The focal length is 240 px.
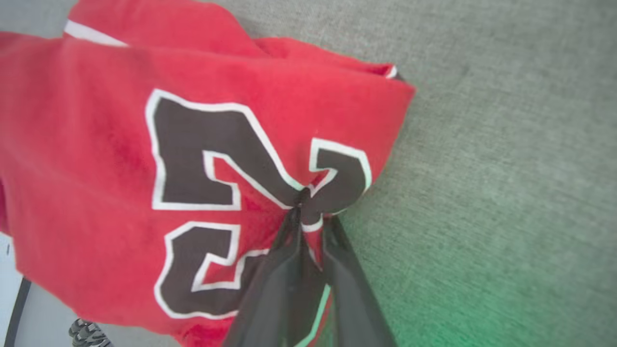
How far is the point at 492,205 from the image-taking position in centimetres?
7.3

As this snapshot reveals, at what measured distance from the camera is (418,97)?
0.266ft

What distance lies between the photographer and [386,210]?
82 millimetres

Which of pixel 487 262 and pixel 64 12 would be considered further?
pixel 64 12

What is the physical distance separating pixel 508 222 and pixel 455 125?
0.112 feet

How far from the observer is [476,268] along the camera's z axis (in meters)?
0.074

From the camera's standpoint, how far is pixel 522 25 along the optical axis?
0.241ft

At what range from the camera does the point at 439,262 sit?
0.077 metres

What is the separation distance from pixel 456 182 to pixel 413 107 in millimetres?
29

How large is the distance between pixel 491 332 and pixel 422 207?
1.71 inches

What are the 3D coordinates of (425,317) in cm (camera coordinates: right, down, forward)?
(3.9, 4.8, 7.8)

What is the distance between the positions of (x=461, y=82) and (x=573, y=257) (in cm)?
6.2

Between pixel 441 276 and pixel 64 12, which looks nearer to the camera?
pixel 441 276

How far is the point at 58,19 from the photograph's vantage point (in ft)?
0.545

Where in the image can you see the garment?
(96, 144)

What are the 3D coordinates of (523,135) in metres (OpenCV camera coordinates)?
(0.066, -0.012, 0.071)

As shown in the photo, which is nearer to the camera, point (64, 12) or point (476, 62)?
point (476, 62)

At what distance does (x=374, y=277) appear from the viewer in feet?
0.273
